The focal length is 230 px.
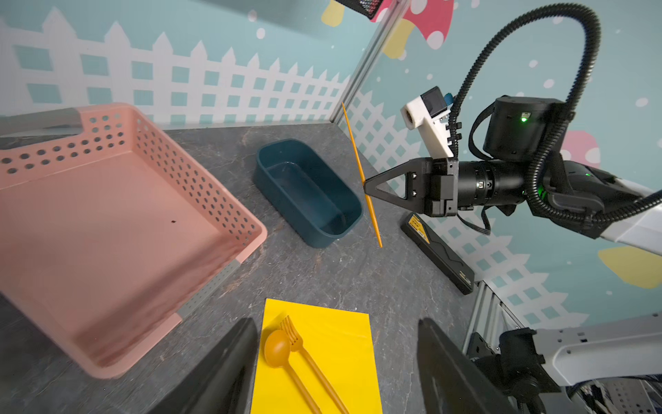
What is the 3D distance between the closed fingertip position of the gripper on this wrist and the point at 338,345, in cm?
33.7

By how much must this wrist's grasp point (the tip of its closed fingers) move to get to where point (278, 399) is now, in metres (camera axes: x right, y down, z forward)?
(-0.074, 0.192, 0.207)

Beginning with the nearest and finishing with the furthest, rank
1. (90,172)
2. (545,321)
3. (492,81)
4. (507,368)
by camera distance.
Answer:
1. (90,172)
2. (507,368)
3. (492,81)
4. (545,321)

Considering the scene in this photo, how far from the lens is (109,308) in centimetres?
27.0

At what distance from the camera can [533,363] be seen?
0.390 meters

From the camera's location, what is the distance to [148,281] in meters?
0.305

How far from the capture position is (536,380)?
0.391 m

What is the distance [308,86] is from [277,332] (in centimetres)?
62.7

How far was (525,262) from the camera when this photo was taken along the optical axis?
2.132 ft

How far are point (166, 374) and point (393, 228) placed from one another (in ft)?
1.785

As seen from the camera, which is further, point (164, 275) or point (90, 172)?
point (90, 172)

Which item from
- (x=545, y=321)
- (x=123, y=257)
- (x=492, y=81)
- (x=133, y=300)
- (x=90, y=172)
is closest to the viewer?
(x=133, y=300)

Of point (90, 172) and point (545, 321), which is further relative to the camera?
point (545, 321)

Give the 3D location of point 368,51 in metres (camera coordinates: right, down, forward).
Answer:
(0.109, -0.455, 0.759)

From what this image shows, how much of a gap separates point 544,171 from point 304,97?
0.638 metres

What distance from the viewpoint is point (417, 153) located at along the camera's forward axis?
2.495 feet

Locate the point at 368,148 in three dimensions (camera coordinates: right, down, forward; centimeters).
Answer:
(12.4, -18.0, 87.1)

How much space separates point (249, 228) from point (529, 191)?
1.227 feet

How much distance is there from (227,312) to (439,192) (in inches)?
12.81

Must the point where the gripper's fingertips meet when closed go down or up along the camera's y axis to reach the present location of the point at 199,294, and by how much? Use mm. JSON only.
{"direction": "down", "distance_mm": 46}

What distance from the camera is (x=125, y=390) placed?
9.56 inches

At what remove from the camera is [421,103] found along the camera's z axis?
11.37 inches

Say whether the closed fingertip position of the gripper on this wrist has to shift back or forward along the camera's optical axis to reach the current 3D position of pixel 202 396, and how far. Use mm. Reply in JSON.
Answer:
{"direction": "back", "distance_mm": 35}

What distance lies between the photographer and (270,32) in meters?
0.511

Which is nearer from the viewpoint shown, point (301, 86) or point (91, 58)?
point (91, 58)

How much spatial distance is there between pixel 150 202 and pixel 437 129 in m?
0.437

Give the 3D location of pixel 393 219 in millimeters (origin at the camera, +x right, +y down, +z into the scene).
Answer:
(174, 55, 686)
